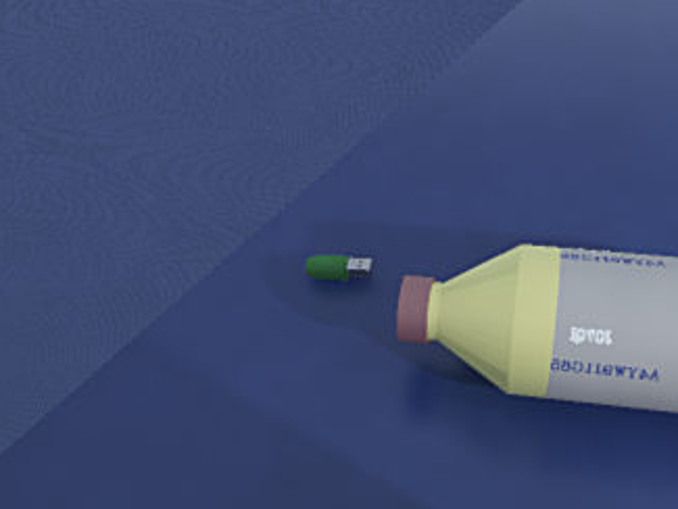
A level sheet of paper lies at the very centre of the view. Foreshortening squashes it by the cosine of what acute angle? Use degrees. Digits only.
46
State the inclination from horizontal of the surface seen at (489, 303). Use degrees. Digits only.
41
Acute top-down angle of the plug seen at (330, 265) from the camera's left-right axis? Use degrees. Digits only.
9
